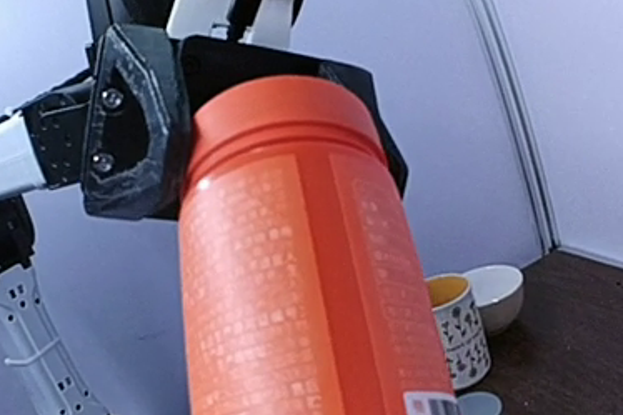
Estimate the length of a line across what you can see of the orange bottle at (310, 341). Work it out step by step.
Real span ≈ 4.7 cm
Opposite edges: (189, 369), (431, 315)
Apparent span = √((431 − 189)² + (369 − 315)²) = 248 px
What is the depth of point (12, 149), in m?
0.344
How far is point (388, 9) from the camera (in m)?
0.812
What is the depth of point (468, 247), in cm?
91.3
